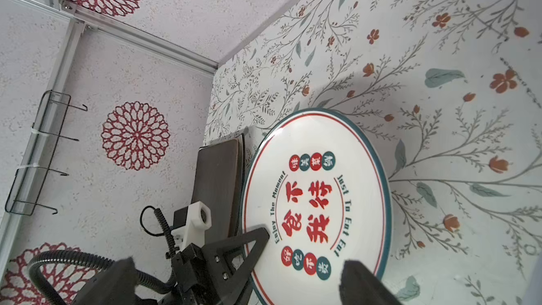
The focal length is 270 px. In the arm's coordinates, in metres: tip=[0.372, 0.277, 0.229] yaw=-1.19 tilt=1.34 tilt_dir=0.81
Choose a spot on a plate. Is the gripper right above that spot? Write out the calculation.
Plate: at (317, 190)
Spot straight below the gripper: (514, 299)
Offset right in the image ≈ -0.102 m
Offset up in the image ≈ 0.095 m
Image right, in the arm's axes = (cos(yaw), sin(yaw)) = (cos(-1.19), sin(-1.19)) = (0.372, -0.928)
Image up, in the arm's axes = (-sin(yaw), cos(yaw)) = (0.928, 0.372)
Move = offset right * image right + offset up * image up = -0.102 * (0.372, -0.928) + 0.095 * (0.928, 0.372) = (0.050, 0.130) m
Target = tip + move = (0.372, 0.277) + (0.050, 0.130) = (0.422, 0.407) m
Length of the move = sqrt(0.050^2 + 0.130^2) = 0.139 m
Lined up (within 0.02 m)? 0.139 >= 0.02, so no
